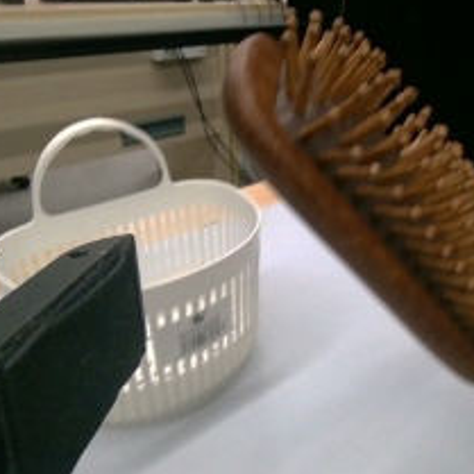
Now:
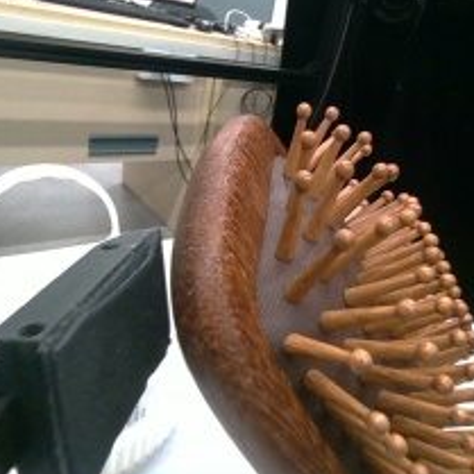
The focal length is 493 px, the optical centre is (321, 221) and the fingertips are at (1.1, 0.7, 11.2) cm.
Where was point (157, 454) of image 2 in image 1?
[245, 366]
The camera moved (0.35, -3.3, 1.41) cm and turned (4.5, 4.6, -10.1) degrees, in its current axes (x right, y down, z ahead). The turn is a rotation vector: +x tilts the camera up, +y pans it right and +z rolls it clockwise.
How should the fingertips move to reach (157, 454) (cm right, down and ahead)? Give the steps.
In image 1: (245, 366)
Lens distortion: small
Corrected for the turn = (245, 366) rotated by (-4.5, -4.6, 10.1) degrees = (172, 392)
Parallax in y = 392 - 454 = -62 px
Pixels from centre = 392 - 221 = 171 px
Depth = (focal length * move down - pixels from centre * move ahead) / parallax = (493 * (-3.3) - 171 * 1.41) / (-62) = (-1626.9 - 241.11) / (-62) = -1868.01 / (-62) = 30.1 cm
Right of the camera = (x - centre x) * depth / focal length = (157 - 321) * 30.1 / 493 = -10.0 cm
Down from the camera = (y - centre y) * depth / focal length = (454 - 221) * 30.1 / 493 = 14.2 cm
From the fingertips = (right, down, depth) - fingertips = (-10.0, 14.2, 30.1) - (1.1, 0.7, 11.2) = (-11.1, 13.5, 18.9) cm
Is that point where the fingertips would close? no
